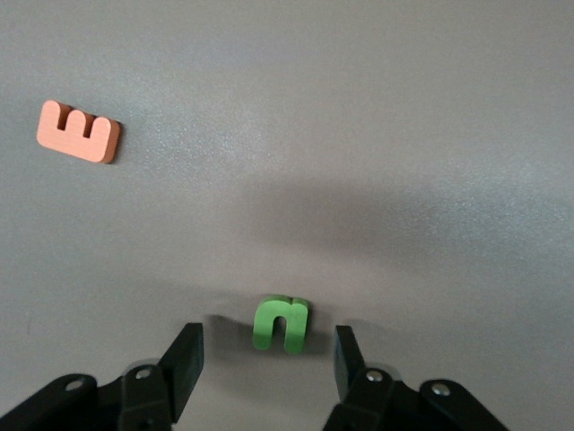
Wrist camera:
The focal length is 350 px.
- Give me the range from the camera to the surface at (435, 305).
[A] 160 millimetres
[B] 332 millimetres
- [A]
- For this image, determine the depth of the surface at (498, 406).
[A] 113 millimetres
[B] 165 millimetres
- [B]
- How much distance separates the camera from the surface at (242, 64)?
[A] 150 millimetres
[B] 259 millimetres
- [A]
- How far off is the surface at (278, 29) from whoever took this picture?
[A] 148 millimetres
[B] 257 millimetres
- [A]
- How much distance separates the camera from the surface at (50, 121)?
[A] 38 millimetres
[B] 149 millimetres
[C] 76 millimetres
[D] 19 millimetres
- [B]
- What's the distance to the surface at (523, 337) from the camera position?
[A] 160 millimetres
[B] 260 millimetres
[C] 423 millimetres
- [A]
